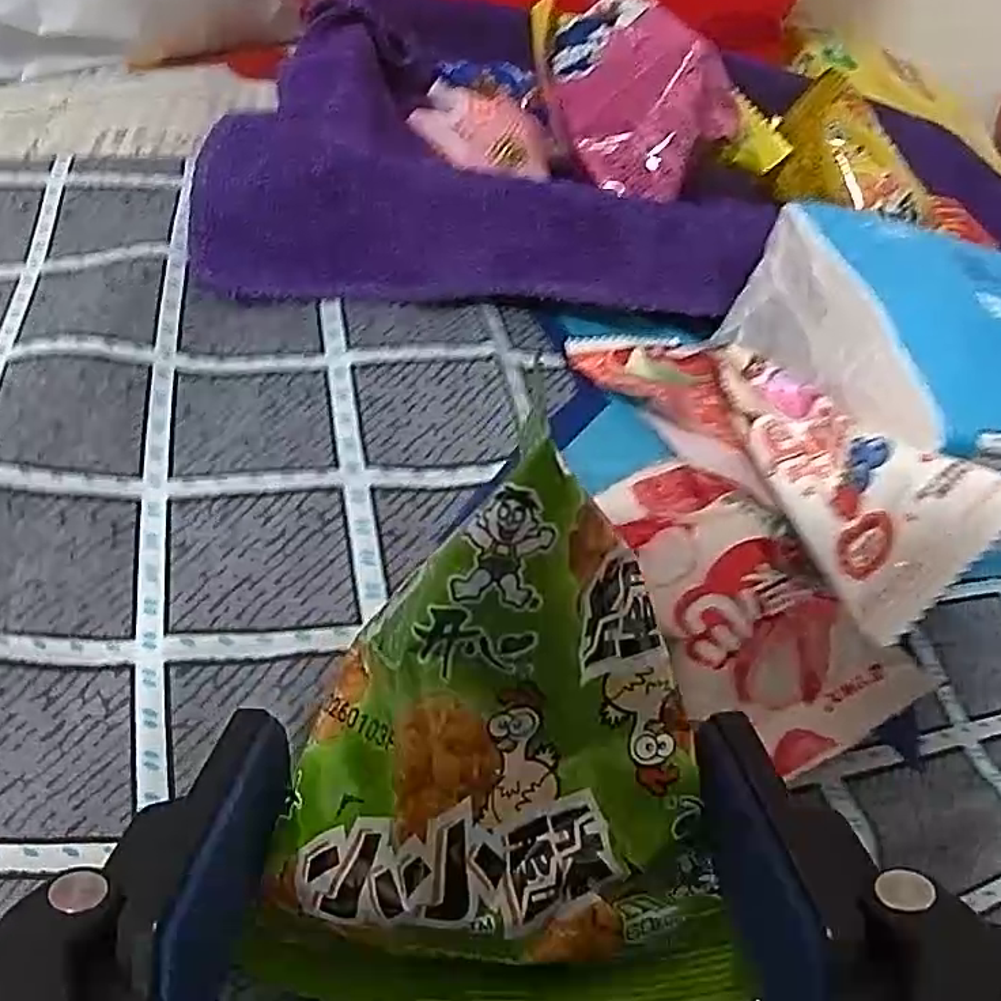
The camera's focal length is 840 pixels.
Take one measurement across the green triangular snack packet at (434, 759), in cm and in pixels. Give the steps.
Real size ≈ 5.2 cm
Edges: (287, 794), (682, 701)
Apparent size = √((682 − 287)² + (794 − 701)²) = 406 px
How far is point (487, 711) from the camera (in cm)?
9.8
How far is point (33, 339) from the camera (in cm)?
17.8
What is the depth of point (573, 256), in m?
0.21
